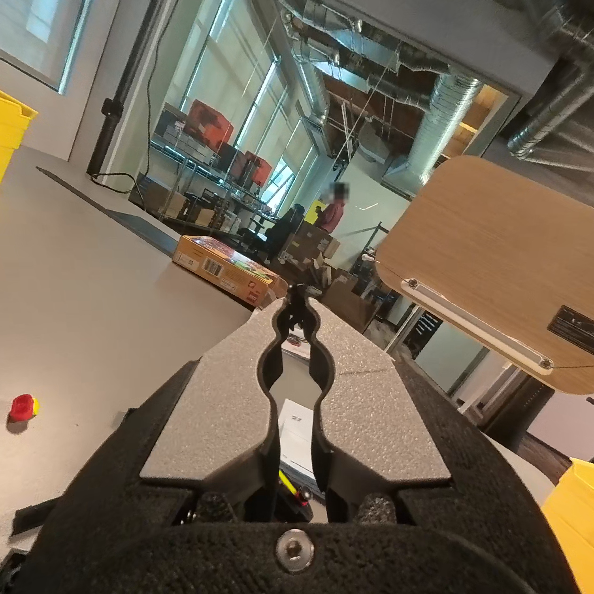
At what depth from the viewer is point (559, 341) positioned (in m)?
0.41

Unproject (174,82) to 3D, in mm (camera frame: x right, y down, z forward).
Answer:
(-1389, -2383, 3906)

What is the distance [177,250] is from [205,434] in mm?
489

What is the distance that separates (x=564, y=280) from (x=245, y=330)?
1.616 feet

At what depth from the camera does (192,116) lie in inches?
153.56

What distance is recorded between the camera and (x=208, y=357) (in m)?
0.10

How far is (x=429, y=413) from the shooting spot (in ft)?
0.25

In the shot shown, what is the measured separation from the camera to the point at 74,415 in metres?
0.17

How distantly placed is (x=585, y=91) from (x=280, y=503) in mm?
3330

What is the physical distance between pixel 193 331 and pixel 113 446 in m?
0.28

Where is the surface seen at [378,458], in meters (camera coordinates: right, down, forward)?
(0.017, 0.035, 0.065)

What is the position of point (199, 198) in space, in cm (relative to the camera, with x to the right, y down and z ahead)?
(-132.4, -127.4, 447.5)

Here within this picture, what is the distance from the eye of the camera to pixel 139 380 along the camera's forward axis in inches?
8.98

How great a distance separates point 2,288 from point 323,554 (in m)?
0.30

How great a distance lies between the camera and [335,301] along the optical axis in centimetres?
295.0

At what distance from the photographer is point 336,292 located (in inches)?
117.05

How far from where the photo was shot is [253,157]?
17.015 ft

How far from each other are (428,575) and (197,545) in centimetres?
3.6
